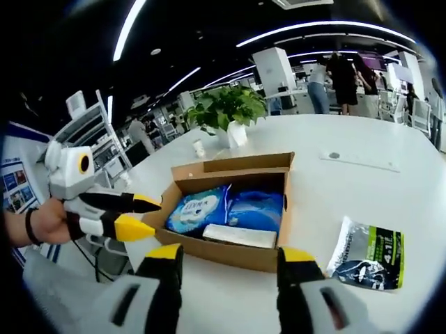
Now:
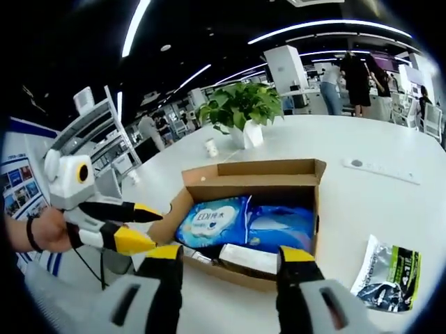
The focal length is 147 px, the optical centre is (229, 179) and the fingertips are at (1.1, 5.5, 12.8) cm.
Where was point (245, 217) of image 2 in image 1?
[225, 201]
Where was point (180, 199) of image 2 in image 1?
[169, 192]
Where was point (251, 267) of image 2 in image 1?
[229, 241]
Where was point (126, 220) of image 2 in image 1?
[125, 210]
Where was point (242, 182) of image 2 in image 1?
[223, 174]
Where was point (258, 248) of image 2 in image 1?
[237, 225]
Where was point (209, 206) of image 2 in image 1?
[195, 197]
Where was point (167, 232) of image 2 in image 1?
[158, 221]
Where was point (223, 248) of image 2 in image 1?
[206, 227]
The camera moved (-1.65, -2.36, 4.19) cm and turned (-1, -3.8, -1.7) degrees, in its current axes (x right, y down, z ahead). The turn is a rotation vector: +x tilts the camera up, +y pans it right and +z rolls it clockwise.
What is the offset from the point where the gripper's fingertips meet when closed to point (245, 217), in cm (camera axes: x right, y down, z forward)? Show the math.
Match in image 1: (225, 201)
Lens distortion: small
Corrected for the turn = (225, 201) rotated by (1, 3.8, 1.7) degrees = (234, 198)
Parallax in y = 198 − 217 = -19 px
Pixels from centre = 198 − 179 = 19 px
Depth = (focal length × move down − pixels from centre × move ahead) / parallax = (147 × (-2.36) − 19 × 4.19) / (-19) = (-346.92 − 79.61) / (-19) = -426.53 / (-19) = 22.4 cm
Right of the camera ≈ 2.6 cm
Down from the camera ≈ 6.0 cm
From the fingertips = (right, down, depth) − fingertips = (2.6, 6.0, 22.4) − (1.1, 5.5, 12.8) = (1.5, 0.5, 9.6) cm
If I closed now, would that point be between the fingertips? no
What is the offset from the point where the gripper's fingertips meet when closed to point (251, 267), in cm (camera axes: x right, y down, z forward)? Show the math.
Match in image 1: (229, 241)
Lens distortion: too large to triangulate
Depth ≈ 15.7 cm
Right of the camera ≈ 2.7 cm
Down from the camera ≈ 11.0 cm
From the fingertips = (right, down, depth) − fingertips = (2.7, 11.0, 15.7) − (1.1, 5.5, 12.8) = (1.6, 5.5, 2.9) cm
If I closed now, would that point be between the fingertips? no
